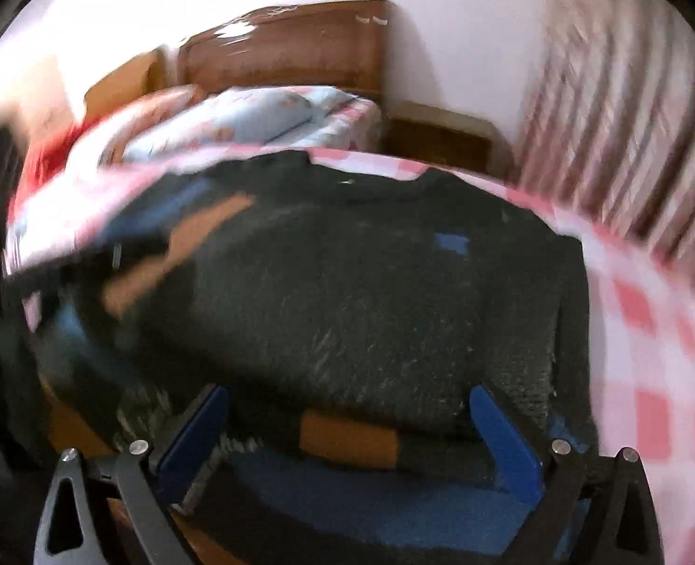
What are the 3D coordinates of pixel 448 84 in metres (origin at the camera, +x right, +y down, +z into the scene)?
(0.524, -1.052, 1.210)

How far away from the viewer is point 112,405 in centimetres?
10.8

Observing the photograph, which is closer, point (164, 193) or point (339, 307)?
point (339, 307)

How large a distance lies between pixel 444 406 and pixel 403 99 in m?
1.691

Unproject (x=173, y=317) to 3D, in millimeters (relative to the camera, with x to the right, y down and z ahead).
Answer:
(-93, 18, 134)

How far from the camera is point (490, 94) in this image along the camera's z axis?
1.142 metres

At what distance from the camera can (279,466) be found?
99 millimetres

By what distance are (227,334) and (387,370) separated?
0.074 metres

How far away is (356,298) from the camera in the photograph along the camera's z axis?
13.3 centimetres

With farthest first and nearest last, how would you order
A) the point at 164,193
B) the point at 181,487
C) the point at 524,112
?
the point at 524,112
the point at 164,193
the point at 181,487

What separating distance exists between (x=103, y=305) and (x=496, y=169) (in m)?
1.730

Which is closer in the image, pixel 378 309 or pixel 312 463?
pixel 312 463

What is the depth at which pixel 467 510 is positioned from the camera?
0.269 ft

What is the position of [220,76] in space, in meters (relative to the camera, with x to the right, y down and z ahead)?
(-0.821, -1.361, 1.420)

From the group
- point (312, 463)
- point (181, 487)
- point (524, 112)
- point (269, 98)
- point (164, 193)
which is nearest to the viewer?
point (181, 487)

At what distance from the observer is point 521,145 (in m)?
1.069

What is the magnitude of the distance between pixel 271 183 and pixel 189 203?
0.074 meters

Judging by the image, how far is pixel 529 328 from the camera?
11.5 cm

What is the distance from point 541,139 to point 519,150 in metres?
0.255

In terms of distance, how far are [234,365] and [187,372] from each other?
0.030m

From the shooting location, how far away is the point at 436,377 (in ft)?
0.352

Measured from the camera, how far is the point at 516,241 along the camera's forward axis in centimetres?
17.5

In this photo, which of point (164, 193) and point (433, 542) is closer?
point (433, 542)
